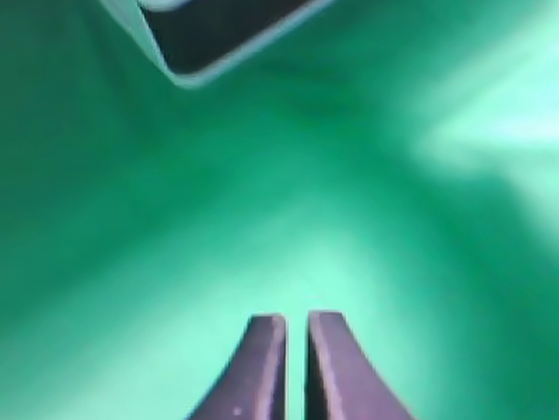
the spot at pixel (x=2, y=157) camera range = 505 millimetres.
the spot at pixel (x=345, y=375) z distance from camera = 94 millimetres.
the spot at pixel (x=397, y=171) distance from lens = 477 millimetres.
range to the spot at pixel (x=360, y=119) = 496 millimetres.
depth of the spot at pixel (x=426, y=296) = 442 millimetres.
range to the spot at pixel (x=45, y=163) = 502 millimetres.
